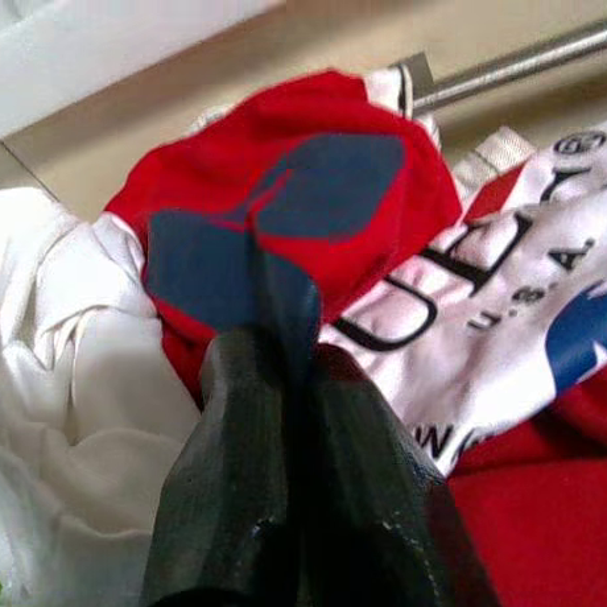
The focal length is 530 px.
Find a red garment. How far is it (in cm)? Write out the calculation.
Location: (298, 159)
Endpoints: (145, 286), (427, 136)
Size in the image = sqrt((427 - 145)^2 + (286 - 136)^2) = 319 px
Real size ≈ 10.4 cm
Distance from the camera = focal length * real size / size in the image = 530 * 10.4 / 319 = 17.3 cm
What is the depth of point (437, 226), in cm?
17.3
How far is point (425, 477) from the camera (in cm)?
6.2
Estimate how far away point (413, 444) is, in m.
0.066
